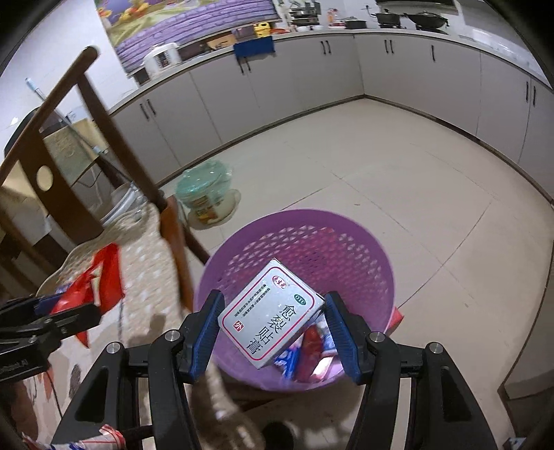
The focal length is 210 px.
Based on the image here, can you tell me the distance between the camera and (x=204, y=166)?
3.259ft

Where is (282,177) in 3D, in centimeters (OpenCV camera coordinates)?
(5.2, -32.3, 110.9)

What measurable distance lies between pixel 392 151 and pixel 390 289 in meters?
1.175

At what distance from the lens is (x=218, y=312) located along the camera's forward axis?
0.103 meters

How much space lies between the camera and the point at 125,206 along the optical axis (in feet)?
2.588

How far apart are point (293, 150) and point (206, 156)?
72.0 cm

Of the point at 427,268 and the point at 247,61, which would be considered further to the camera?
the point at 247,61

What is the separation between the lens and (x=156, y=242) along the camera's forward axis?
0.919ft

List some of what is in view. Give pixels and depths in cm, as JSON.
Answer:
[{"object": "green lidded container", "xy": [204, 194], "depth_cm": 86.4}, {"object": "purple basket", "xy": [346, 242], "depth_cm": 26.8}, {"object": "grey medicine box", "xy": [272, 313], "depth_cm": 9.3}]

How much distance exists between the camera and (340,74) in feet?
4.815

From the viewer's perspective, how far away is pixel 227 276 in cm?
27.7

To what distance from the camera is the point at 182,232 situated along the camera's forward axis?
0.333 meters

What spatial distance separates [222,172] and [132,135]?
90.6 centimetres

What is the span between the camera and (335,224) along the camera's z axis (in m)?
0.266

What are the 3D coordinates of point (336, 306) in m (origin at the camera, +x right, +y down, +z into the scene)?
(0.030, 0.033, 0.096)

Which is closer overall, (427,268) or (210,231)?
(427,268)

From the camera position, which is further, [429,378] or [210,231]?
[210,231]

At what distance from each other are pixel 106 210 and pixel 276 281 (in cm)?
115.8
